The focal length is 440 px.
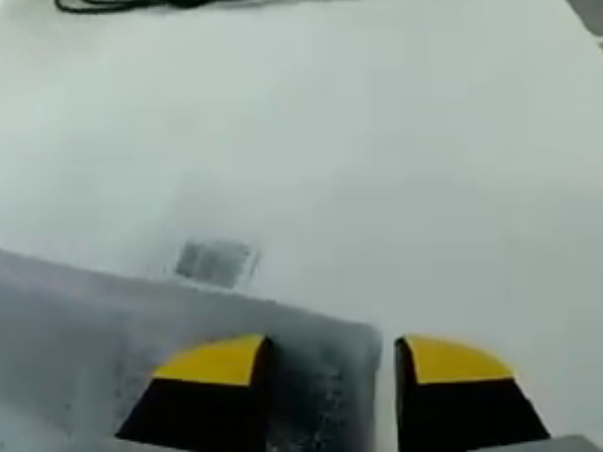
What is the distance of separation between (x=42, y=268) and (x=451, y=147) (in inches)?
7.08

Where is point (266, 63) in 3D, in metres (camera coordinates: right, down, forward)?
(-0.020, -0.089, 0.235)

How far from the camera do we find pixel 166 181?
0.605ft

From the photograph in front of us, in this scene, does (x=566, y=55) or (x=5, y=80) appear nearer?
(x=566, y=55)

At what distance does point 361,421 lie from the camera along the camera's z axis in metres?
0.12

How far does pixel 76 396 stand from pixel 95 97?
6.69 inches

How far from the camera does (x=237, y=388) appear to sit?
94 mm

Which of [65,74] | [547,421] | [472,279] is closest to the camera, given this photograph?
[547,421]

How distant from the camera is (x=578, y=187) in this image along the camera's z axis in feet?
0.53

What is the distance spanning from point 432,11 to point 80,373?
0.28m

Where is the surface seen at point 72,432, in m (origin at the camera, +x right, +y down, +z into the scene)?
(-0.074, 0.069, 0.118)

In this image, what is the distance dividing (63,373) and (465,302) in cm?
13.7

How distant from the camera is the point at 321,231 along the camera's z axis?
6.40 inches

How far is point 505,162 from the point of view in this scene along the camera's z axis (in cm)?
17.5

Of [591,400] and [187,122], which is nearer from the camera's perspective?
[591,400]

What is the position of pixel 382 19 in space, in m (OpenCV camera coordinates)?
(0.051, -0.131, 0.260)

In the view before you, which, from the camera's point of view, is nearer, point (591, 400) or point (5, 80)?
point (591, 400)

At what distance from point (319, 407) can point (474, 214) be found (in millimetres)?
91

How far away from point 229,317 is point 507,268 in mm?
96

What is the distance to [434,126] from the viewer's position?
0.19 m

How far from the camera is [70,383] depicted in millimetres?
129

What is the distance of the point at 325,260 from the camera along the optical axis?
155mm

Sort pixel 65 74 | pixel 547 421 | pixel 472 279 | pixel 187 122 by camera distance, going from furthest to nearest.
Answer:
1. pixel 65 74
2. pixel 187 122
3. pixel 472 279
4. pixel 547 421
